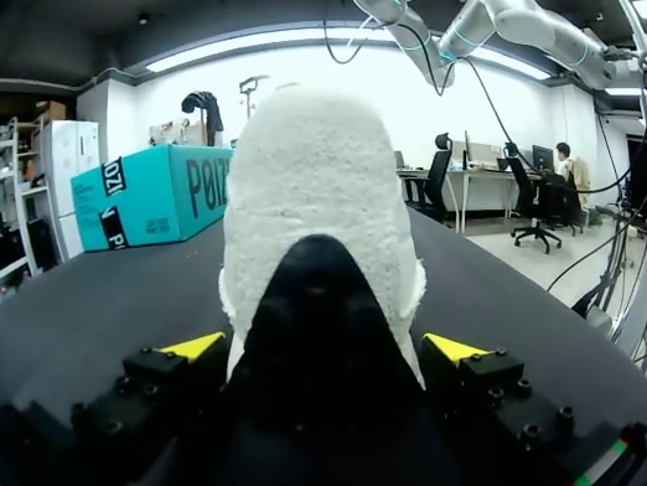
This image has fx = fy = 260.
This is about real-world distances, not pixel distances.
Point column 394, row 293 and point column 133, row 265 sit about 1 foot from each other.
Point column 471, row 140 lies at roughly 10 feet from the camera.
Taking depth into account, point column 481, row 130 and point column 243, row 58 are 11 feet apart.
Point column 471, row 140 and point column 479, row 66 are 4 feet apart.
Of point column 133, row 265 and point column 267, row 242, the one with the larger depth is point column 133, row 265.
The distance from the camera to point column 479, row 66 is 9 feet.
Of point column 394, row 293 and point column 243, row 58, the one in front from the camera's view is point column 394, row 293.
The distance between the lens and point column 481, row 130 is 10 feet.
